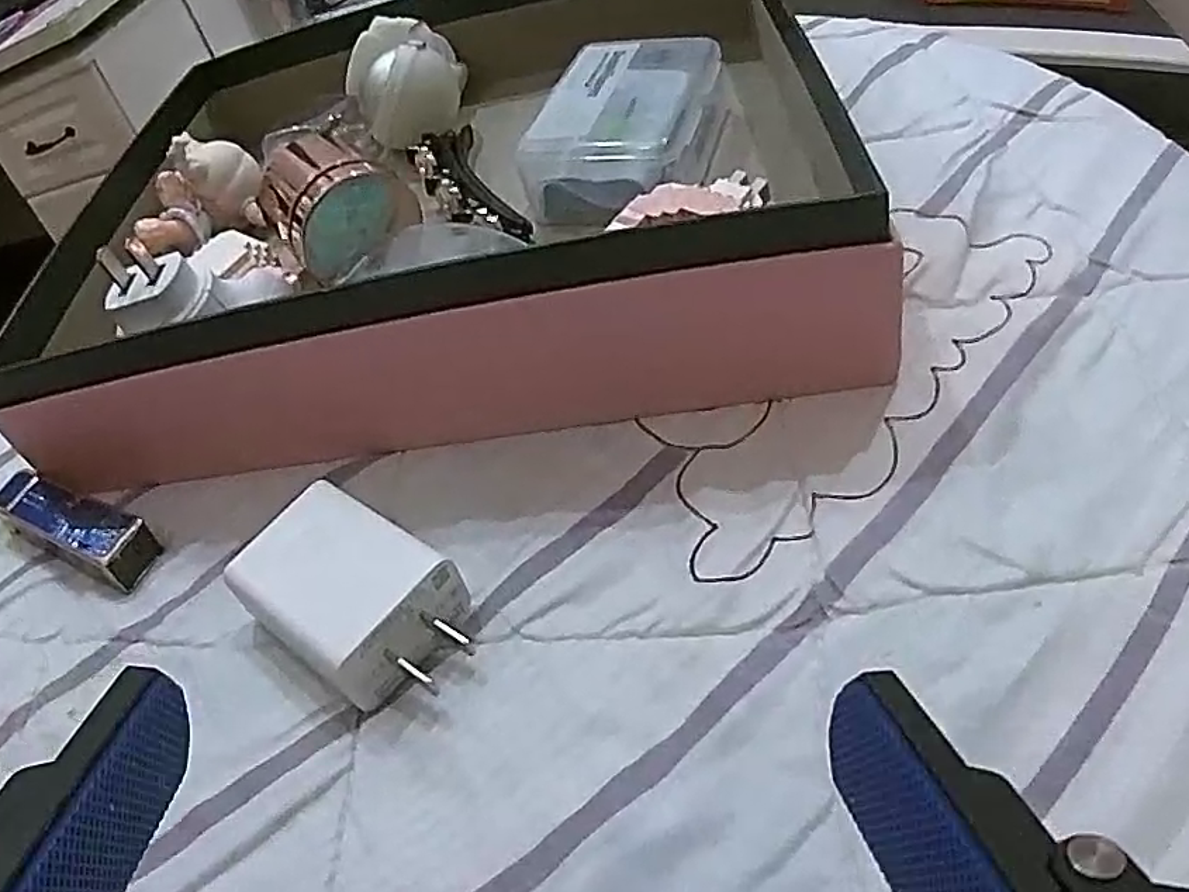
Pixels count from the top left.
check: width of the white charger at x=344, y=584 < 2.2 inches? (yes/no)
yes
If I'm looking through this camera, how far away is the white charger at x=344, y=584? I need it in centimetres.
20.1 centimetres
